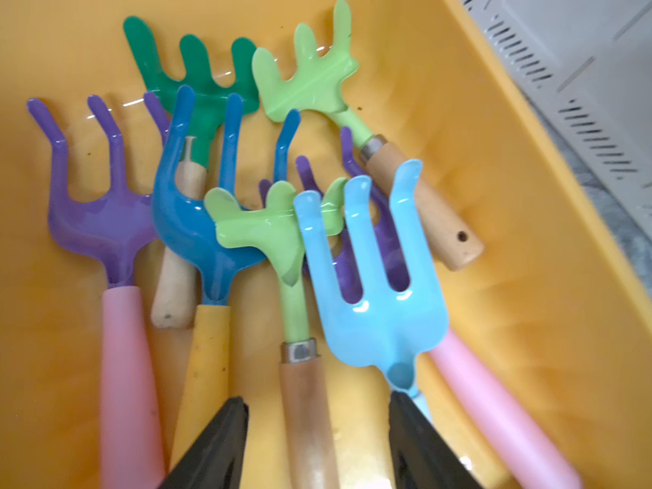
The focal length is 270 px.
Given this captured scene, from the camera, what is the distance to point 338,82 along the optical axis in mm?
180

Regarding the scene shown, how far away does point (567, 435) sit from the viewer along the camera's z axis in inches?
5.25

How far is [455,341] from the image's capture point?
139 mm

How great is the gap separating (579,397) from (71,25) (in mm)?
292

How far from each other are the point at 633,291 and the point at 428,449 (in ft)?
0.301

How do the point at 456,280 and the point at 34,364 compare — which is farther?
the point at 456,280

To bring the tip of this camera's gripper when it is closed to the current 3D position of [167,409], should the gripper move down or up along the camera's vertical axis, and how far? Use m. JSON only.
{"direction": "down", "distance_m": 0.026}

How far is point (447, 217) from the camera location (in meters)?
0.147

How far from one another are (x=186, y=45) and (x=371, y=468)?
23.0 centimetres

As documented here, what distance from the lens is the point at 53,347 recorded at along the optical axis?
12.2 cm

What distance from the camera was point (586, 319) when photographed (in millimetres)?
112

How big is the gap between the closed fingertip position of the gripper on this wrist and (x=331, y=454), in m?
0.043

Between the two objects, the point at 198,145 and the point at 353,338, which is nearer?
the point at 353,338

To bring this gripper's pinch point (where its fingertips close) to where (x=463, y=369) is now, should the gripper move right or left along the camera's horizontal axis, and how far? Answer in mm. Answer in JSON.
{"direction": "right", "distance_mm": 69}

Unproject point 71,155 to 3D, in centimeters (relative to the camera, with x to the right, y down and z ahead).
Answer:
(-15.8, -5.2, 16.6)

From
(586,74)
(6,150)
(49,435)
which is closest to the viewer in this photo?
(49,435)

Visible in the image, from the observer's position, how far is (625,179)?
0.595 ft

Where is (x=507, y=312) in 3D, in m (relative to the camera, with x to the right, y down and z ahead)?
(0.096, 0.034, 0.147)

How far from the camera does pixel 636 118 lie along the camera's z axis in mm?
164

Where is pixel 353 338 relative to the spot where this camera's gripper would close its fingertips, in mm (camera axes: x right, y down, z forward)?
(15, -12, 30)

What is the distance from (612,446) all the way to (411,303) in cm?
9.8

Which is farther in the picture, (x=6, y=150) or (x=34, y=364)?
(x=6, y=150)

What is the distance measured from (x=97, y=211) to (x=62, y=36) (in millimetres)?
83

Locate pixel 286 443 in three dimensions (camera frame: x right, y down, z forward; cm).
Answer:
(-1.9, 9.2, 13.2)

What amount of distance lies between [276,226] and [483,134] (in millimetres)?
103

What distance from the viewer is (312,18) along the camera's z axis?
17.0cm

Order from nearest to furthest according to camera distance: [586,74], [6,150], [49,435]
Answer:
[49,435] < [6,150] < [586,74]
